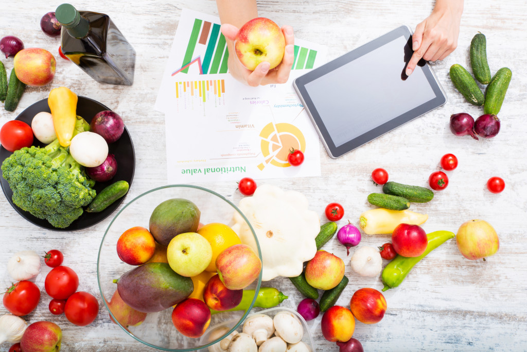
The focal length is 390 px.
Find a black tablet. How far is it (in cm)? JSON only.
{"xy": [368, 92], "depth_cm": 77.4}
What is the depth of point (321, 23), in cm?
80.0
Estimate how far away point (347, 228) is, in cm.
74.4
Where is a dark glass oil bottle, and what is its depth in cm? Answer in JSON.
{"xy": [96, 46], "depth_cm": 66.8}
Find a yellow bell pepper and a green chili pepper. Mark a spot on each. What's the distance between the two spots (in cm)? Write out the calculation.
Yellow bell pepper: at (388, 220), depth ~ 75.4 cm
Green chili pepper: at (261, 299), depth ~ 72.5 cm
Offset across the image ~ 28.5 cm
Depth offset = 75.4 - 72.5 = 2.9 cm
Straight-line distance = sqrt(offset across the image**2 + depth offset**2) = sqrt(28.5**2 + 2.9**2) = 28.6 cm
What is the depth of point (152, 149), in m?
0.776
